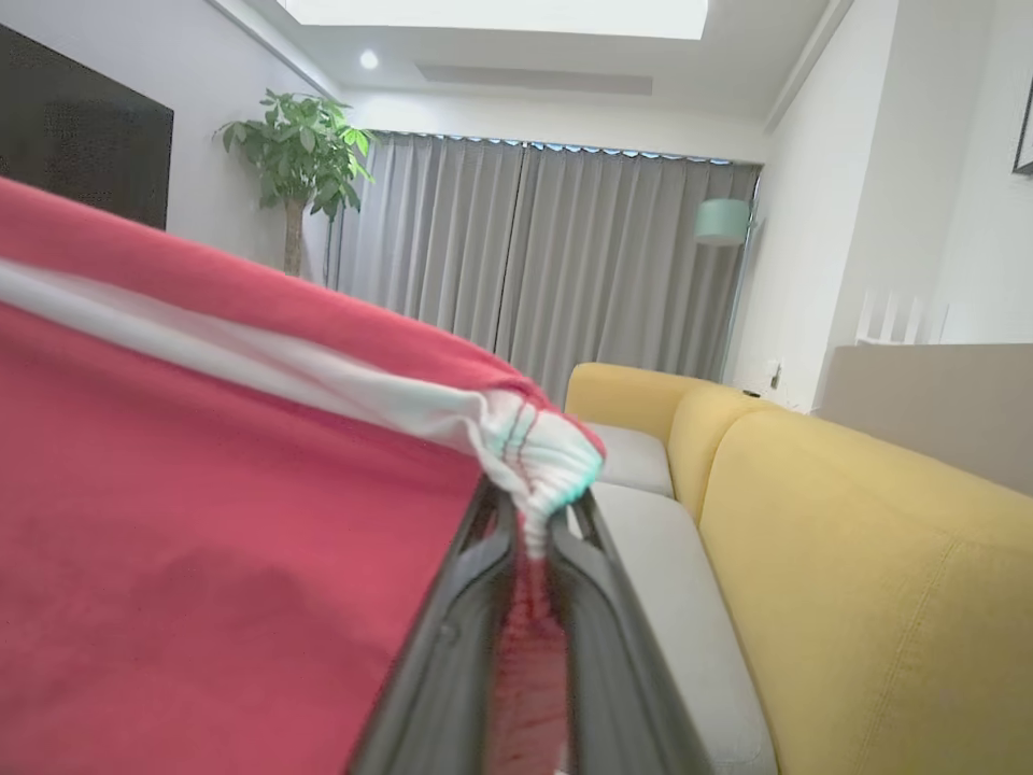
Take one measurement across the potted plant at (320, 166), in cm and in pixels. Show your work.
Actual size ≈ 74.5 cm
Endpoints: (259, 197), (368, 143)
Size in the image = √((368 − 259)² + (197 − 143)²) = 122 px
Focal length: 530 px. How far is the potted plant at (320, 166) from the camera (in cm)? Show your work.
Depth = focal length × actual size ÷ size in the image = 530 × 74.5 ÷ 122 = 323.6 cm
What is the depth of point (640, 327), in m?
3.674
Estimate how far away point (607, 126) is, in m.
3.482
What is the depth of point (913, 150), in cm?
155.1
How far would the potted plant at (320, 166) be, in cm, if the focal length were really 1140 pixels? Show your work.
Depth = focal length × actual size ÷ size in the image = 1140 × 74.5 ÷ 122 = 696.1 cm
